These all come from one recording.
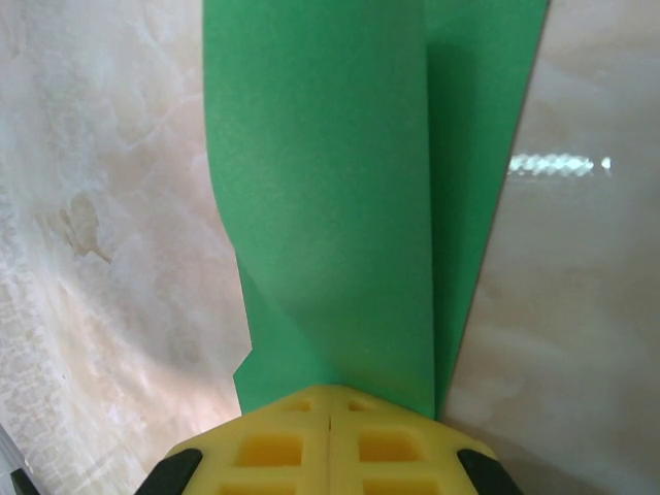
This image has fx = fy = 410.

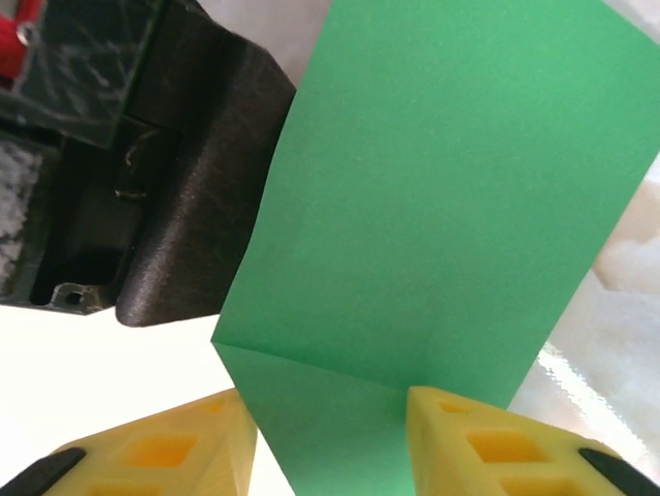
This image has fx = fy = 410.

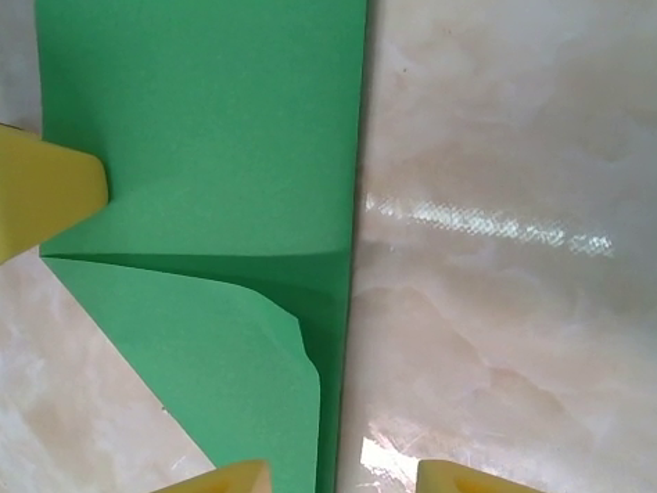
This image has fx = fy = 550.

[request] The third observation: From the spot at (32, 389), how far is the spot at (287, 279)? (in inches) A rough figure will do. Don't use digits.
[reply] six inches
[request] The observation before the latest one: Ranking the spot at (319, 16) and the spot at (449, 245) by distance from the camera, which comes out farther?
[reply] the spot at (319, 16)
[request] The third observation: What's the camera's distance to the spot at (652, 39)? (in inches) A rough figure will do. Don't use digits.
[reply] five inches
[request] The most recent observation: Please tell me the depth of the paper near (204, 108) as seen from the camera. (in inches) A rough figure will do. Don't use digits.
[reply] seven inches
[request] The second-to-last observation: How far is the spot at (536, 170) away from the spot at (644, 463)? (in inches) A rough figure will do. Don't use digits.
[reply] four inches
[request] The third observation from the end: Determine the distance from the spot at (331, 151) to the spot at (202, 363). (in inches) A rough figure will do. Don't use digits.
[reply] three inches
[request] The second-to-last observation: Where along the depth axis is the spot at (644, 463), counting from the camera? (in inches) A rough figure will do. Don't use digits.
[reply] five inches
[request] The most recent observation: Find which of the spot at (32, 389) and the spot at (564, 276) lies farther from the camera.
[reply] the spot at (32, 389)
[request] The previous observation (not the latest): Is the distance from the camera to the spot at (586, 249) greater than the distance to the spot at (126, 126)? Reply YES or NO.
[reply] YES
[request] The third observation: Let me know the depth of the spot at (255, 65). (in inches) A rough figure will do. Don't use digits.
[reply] six inches
